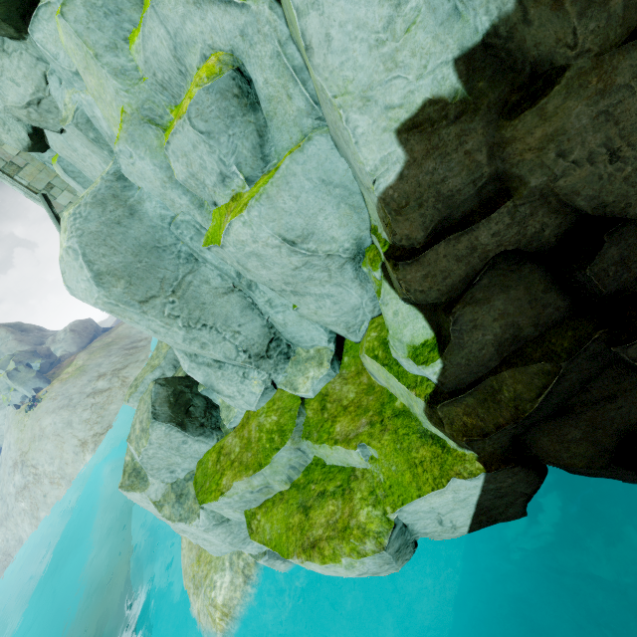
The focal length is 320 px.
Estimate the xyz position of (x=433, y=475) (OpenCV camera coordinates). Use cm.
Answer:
(161, 219, 446)

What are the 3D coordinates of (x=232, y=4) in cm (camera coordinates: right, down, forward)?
(-91, -334, 338)

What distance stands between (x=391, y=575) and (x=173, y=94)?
32.6 ft

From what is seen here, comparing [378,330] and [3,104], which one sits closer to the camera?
[378,330]

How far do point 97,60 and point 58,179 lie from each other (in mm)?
10618

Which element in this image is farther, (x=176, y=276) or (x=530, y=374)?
(x=176, y=276)

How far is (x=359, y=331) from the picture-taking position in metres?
6.16

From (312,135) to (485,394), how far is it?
377cm

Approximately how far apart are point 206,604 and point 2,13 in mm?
13867

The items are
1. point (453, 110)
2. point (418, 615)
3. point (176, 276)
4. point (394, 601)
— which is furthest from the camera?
point (394, 601)

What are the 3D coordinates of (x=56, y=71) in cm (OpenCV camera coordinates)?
(-503, -474, 611)

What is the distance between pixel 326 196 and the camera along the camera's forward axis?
4.09 m

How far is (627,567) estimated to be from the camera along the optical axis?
15.7 feet

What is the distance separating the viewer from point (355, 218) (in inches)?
168

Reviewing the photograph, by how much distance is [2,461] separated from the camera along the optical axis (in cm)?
3391

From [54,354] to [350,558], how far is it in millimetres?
49758

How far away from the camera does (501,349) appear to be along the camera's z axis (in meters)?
3.63

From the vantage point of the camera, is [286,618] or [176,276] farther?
[286,618]

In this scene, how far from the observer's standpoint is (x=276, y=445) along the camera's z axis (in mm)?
6238

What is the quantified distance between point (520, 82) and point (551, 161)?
0.66 m

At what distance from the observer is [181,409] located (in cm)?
783

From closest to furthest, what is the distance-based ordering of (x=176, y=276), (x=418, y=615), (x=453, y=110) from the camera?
(x=453, y=110)
(x=176, y=276)
(x=418, y=615)

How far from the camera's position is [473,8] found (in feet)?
7.64
